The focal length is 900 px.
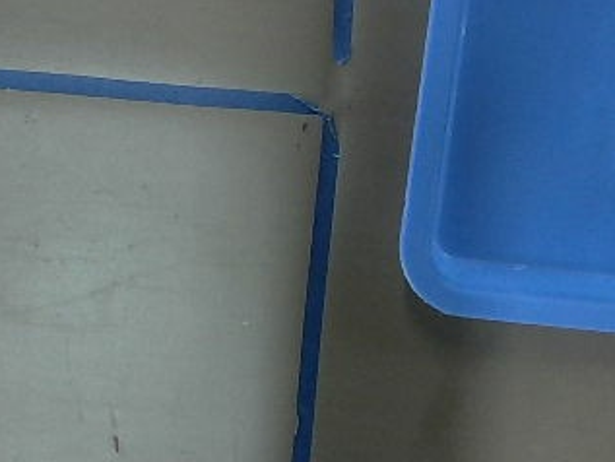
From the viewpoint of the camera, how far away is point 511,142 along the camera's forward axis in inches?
18.98

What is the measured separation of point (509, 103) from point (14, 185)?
267 millimetres

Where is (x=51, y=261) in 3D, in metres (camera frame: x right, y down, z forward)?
(-0.138, 0.016, 0.485)

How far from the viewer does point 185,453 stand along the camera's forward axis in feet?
1.669

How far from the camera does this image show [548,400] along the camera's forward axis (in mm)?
512

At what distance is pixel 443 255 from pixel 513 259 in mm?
39

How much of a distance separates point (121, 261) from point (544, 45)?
25.3cm

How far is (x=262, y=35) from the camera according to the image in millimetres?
467

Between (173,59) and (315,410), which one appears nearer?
(173,59)

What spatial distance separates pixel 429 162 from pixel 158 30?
6.16 inches

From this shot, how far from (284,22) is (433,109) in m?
0.091

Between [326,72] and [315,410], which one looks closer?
[326,72]

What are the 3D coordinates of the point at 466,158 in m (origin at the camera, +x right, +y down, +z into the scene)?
(0.085, -0.039, 0.483)

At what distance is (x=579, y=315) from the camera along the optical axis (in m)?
0.472

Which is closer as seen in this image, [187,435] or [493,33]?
[493,33]

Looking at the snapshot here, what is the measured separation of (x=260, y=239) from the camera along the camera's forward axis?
0.487m

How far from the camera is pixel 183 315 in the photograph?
1.619ft

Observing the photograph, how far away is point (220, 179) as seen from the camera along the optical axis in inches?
18.91

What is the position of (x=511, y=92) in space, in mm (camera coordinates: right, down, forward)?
(108, -74, 477)

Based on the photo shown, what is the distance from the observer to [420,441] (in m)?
0.513

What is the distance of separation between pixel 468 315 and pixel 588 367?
90 millimetres
